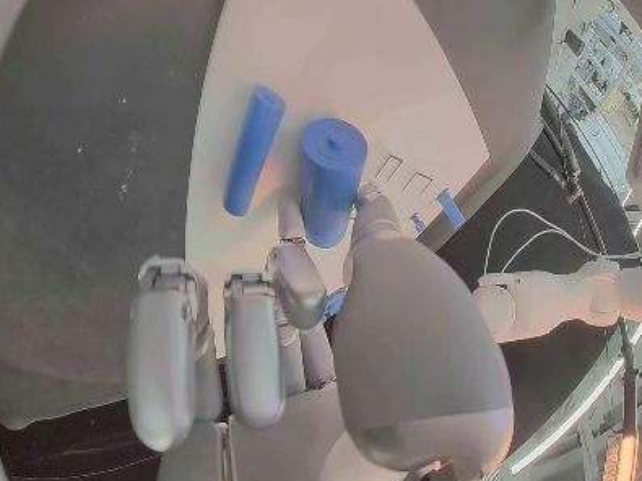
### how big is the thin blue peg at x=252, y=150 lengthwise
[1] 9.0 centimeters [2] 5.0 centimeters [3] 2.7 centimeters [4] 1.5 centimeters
2

